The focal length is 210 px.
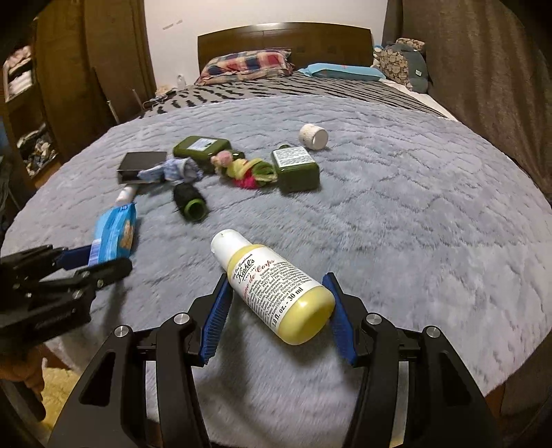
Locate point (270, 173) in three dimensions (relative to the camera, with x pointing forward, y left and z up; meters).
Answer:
(0.212, 0.005, 0.055)

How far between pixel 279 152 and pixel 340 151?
95 millimetres

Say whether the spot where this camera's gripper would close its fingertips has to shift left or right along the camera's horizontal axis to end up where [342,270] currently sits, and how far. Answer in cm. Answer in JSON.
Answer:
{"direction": "right", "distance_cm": 4.4}

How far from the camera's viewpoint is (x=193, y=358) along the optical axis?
61 mm

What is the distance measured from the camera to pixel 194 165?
0.242 m

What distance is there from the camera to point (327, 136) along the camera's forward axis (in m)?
0.266

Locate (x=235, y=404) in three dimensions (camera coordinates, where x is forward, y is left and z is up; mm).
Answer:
(91, 24, -104)

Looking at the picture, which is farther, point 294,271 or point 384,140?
point 384,140

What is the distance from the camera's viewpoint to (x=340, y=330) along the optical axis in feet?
0.262

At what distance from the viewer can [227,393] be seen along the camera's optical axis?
0.311 feet

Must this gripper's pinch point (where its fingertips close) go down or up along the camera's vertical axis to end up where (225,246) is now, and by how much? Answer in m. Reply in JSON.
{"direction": "up", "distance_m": 0.025}

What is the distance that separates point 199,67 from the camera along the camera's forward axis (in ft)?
4.629

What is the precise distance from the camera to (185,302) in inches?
5.15

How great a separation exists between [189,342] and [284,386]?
0.229ft

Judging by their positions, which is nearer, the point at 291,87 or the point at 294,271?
the point at 294,271

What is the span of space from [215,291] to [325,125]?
0.360 m

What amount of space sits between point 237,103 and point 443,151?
563 mm

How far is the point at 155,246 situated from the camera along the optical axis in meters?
0.170

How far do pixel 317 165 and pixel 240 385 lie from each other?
0.620 ft

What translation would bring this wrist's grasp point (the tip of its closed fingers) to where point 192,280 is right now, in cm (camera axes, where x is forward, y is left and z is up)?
(1.3, 6.2, -0.2)

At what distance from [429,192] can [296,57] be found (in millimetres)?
1743

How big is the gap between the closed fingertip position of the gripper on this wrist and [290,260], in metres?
0.025

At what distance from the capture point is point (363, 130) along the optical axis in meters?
0.337

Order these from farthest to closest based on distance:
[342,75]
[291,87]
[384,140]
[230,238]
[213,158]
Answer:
[342,75]
[291,87]
[384,140]
[213,158]
[230,238]

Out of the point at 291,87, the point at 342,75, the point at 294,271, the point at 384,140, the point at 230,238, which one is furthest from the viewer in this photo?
the point at 342,75

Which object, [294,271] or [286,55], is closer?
[294,271]

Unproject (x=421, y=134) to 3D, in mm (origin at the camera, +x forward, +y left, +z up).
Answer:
(356, -319, 203)
